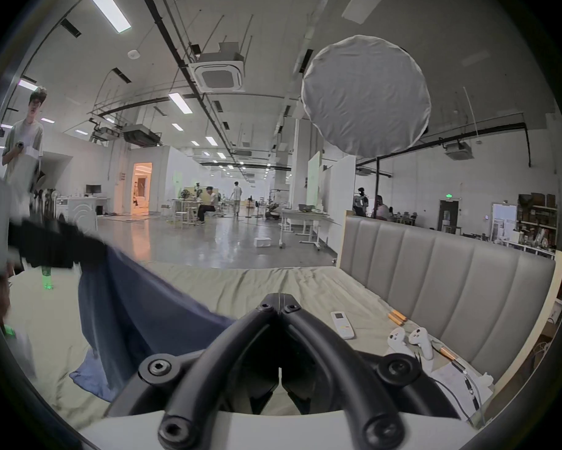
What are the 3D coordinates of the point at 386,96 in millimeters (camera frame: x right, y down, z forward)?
(616, -740, 703)

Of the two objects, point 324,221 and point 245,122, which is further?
point 245,122

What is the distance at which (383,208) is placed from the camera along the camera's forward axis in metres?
3.77

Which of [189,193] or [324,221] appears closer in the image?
[324,221]

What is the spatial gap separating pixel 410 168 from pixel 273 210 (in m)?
6.95

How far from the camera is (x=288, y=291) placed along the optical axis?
0.76 metres

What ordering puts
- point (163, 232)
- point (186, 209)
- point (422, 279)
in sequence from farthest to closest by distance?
point (186, 209) > point (163, 232) > point (422, 279)

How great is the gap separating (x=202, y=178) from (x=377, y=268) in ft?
24.85

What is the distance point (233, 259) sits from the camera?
103.92 inches

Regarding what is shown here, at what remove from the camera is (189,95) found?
3.48 metres

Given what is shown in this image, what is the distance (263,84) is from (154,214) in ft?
21.30

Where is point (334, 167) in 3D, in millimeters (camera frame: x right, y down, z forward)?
(1128, -1199, 3414)

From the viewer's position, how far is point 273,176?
736.5 centimetres

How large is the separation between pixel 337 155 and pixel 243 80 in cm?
475.7

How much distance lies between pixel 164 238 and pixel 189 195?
2.89 m

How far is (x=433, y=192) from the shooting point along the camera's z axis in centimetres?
539.0

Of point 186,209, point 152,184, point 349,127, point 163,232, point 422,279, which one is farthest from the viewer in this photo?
point 152,184

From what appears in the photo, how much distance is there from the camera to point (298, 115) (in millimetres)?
4452

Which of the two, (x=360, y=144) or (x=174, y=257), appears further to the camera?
(x=174, y=257)

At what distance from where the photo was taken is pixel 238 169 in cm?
709.8

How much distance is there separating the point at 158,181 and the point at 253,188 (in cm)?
411.3

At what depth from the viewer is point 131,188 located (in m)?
5.50

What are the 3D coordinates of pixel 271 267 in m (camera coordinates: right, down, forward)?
(-0.134, 0.597, 2.422)
